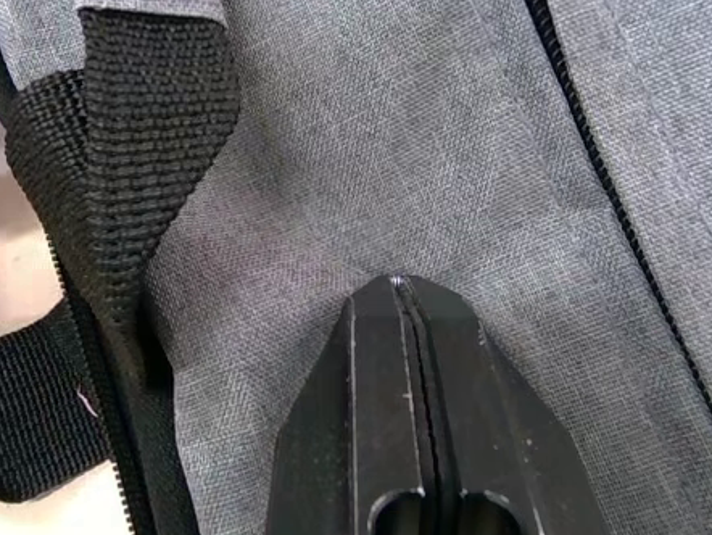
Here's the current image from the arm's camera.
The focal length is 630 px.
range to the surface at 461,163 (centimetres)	10
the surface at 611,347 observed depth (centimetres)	9
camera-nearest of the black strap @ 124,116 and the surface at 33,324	black strap @ 124,116
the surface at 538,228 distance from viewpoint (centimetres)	10
